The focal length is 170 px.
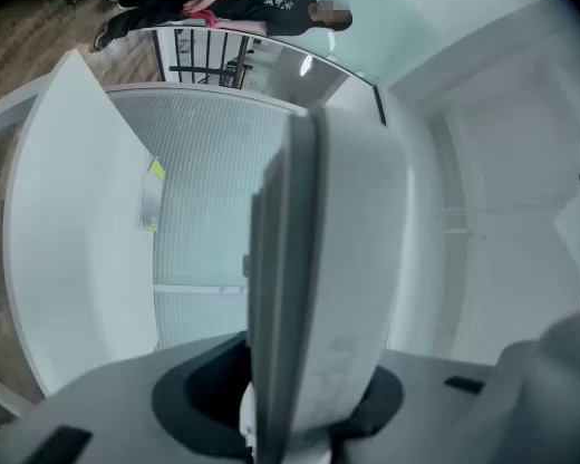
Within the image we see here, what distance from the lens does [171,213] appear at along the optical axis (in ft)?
2.044

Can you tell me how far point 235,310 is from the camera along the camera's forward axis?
65.8 cm

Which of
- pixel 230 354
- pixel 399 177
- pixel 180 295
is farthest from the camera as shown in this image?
pixel 180 295

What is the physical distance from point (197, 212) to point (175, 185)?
0.535 feet

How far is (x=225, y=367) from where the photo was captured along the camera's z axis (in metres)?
0.067

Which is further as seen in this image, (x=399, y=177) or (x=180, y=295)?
(x=180, y=295)

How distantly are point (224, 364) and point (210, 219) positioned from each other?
0.689m

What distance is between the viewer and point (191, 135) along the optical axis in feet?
2.230

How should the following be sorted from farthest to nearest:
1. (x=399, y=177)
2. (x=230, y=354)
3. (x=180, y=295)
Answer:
(x=180, y=295)
(x=230, y=354)
(x=399, y=177)

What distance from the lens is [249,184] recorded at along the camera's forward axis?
0.739 m

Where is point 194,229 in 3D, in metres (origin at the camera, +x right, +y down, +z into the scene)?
(-0.400, -0.018, 0.648)

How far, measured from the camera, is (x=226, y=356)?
0.226 feet

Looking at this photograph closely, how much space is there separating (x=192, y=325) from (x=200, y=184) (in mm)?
620

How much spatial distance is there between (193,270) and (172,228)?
0.664ft

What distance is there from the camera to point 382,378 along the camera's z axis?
0.047 meters

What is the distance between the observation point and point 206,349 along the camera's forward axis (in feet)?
0.222

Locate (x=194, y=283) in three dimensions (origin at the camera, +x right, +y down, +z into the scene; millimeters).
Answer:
(-401, 213, 621)

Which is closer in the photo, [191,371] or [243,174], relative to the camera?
[191,371]

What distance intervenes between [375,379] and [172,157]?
3.005 ft

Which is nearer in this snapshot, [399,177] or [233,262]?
[399,177]

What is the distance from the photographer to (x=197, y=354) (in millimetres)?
62

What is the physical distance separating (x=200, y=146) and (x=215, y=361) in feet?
2.842

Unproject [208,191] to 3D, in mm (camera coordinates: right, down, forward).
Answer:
(-353, -183, 681)
